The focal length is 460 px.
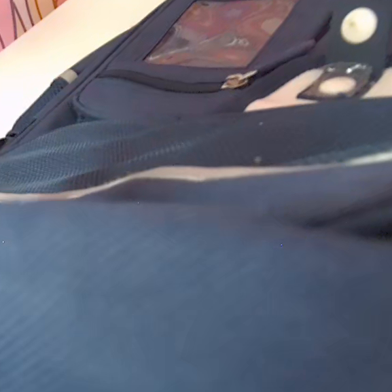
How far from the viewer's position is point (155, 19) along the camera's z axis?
43.5 centimetres

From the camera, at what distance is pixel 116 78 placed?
1.256 feet

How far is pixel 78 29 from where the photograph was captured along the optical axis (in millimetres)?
531

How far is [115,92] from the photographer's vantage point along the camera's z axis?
0.365 meters

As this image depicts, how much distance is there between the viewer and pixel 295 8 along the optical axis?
0.384 m

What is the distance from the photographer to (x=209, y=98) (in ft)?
1.085

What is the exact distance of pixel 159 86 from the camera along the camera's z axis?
35.7 cm

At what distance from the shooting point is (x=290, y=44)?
351 millimetres

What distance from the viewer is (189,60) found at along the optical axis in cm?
37.2
